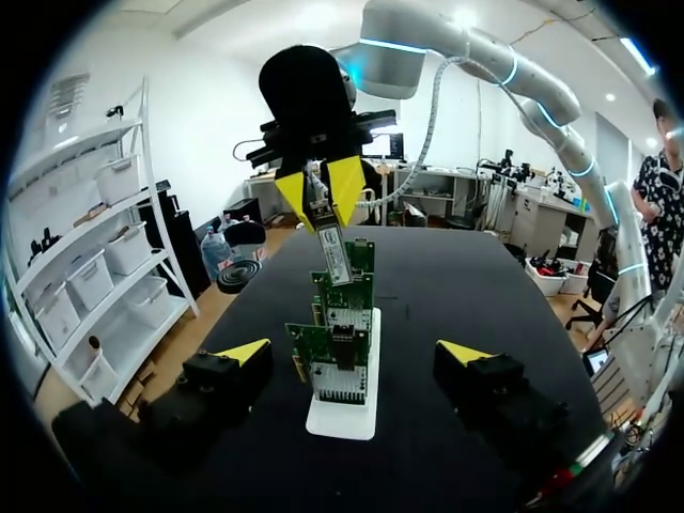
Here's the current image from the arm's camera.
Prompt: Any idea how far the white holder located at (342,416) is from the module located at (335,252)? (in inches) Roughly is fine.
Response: Approx. 8 in

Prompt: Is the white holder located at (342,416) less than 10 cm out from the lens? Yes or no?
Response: No

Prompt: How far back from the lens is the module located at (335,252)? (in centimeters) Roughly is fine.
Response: Approx. 14 cm

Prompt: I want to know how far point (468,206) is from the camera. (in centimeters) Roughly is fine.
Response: Approx. 258 cm

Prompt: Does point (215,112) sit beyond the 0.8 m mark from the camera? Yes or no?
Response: Yes

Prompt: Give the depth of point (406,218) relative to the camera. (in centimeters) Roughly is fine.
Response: Approx. 242 cm

